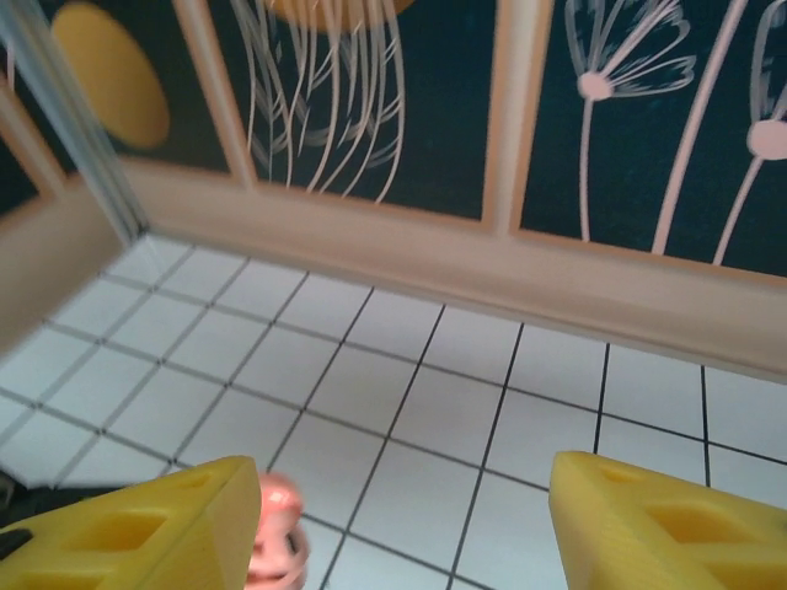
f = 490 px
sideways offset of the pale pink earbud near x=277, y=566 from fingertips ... Left 4.2 cm.
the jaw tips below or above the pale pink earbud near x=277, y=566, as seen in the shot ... Above.
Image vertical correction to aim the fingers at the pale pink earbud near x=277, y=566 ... Down.
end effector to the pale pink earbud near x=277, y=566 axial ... 3.8 cm.
